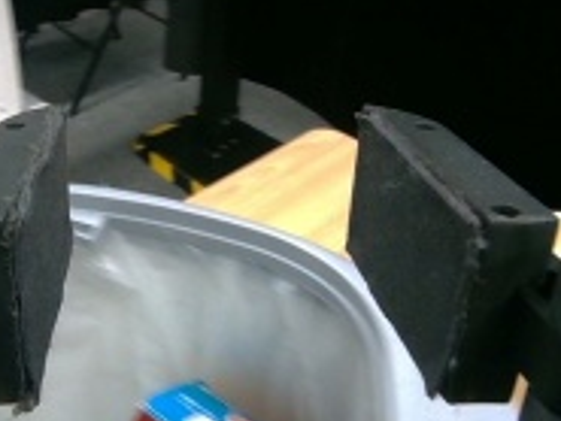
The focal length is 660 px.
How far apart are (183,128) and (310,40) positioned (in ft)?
1.496

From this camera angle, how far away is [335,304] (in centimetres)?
20.5

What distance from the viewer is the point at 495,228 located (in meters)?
0.081

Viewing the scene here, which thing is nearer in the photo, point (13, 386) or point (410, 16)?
point (13, 386)

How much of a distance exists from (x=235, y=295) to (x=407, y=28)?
1.349 m

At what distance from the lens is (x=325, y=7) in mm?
1614

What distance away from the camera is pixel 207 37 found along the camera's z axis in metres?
1.695

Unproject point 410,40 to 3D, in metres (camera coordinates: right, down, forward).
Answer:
(0.276, -0.371, 1.483)

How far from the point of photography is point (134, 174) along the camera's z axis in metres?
1.749

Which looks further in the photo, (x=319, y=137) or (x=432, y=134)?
(x=319, y=137)

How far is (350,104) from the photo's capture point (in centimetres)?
167.1

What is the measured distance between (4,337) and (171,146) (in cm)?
178.3

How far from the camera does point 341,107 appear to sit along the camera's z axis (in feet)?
5.572

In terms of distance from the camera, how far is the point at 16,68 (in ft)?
0.637

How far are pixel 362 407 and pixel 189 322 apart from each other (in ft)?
0.235

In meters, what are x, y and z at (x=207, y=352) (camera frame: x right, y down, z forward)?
(-0.028, 0.053, 0.246)

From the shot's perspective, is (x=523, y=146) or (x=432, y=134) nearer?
(x=432, y=134)

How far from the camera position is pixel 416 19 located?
1452mm

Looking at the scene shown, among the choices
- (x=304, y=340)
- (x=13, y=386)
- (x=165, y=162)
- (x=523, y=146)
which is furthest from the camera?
(x=165, y=162)

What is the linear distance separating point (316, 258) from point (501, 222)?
5.00 inches

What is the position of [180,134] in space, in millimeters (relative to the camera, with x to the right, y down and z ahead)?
(-291, -219, 1874)

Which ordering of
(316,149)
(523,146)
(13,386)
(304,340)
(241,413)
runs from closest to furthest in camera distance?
(13,386), (304,340), (241,413), (316,149), (523,146)

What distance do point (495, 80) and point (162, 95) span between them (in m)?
1.071
